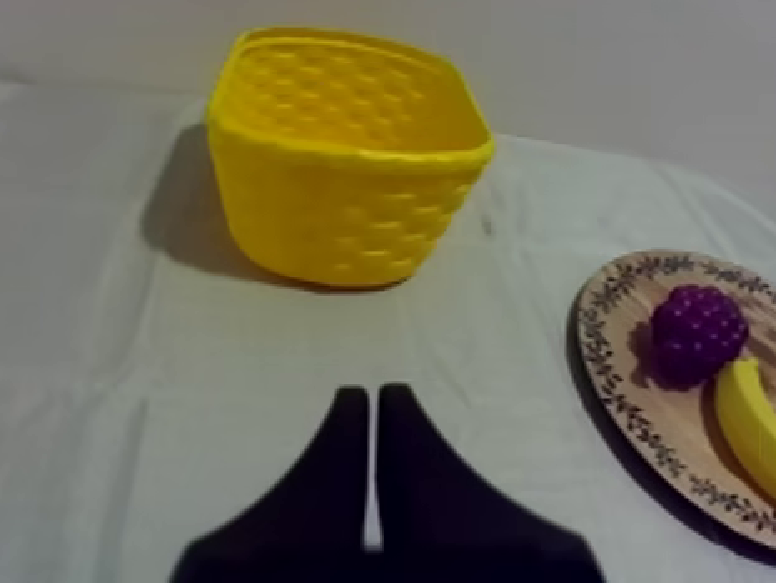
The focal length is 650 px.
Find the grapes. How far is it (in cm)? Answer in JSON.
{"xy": [698, 331], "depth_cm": 40.4}
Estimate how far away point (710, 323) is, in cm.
41.1
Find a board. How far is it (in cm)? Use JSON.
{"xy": [621, 408], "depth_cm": 38.7}
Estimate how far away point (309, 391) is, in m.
0.374
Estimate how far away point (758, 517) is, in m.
0.325
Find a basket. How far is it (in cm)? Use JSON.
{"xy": [347, 156], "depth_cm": 37.5}
